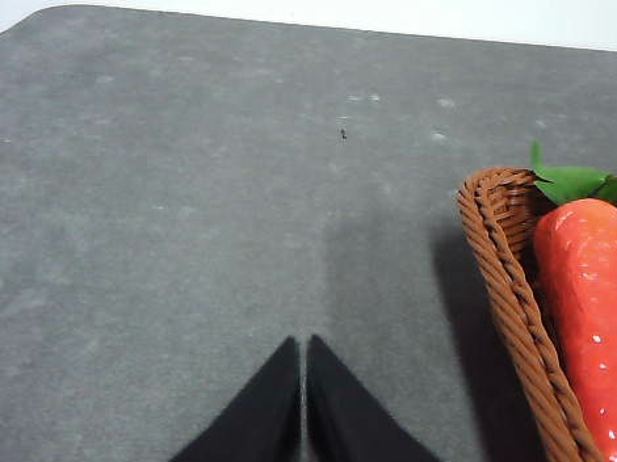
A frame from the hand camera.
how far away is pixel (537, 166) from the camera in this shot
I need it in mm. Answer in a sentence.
That's 307 mm.
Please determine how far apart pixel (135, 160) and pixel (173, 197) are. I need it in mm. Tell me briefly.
Roughly 56 mm.
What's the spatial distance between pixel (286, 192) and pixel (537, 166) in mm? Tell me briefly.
About 164 mm apart.
